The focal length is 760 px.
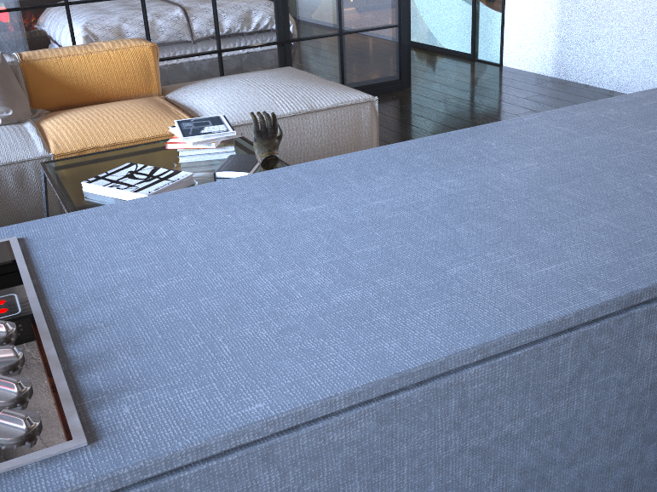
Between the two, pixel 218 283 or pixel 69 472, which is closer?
pixel 69 472

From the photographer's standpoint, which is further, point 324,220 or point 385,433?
point 324,220

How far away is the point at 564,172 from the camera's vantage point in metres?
1.15

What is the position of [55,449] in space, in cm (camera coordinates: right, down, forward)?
(-22, 17, 61)

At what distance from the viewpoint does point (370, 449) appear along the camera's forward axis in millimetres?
704

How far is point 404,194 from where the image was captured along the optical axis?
43.3 inches

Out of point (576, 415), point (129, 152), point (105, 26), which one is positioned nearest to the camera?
point (576, 415)

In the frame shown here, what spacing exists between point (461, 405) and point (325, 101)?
304cm

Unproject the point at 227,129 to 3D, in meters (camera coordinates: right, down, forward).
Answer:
(-0.37, -0.42, 2.74)

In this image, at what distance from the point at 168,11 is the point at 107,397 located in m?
4.09

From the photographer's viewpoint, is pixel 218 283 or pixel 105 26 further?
pixel 105 26

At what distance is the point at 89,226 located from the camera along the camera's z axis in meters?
1.05

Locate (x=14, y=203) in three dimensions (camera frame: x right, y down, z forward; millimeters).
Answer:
(-1281, -176, 3049)

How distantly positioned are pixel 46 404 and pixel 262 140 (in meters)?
1.84

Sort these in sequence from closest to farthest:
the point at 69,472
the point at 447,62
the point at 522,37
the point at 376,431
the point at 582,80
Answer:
the point at 69,472 < the point at 376,431 < the point at 582,80 < the point at 522,37 < the point at 447,62

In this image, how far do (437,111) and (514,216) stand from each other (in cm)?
386

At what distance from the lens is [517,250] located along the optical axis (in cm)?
91

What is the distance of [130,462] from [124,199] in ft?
6.24

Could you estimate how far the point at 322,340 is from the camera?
0.75m

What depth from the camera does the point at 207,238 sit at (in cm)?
99

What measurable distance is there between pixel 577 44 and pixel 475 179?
4.44m

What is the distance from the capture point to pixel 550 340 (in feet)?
2.53

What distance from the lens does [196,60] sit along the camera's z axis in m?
4.58
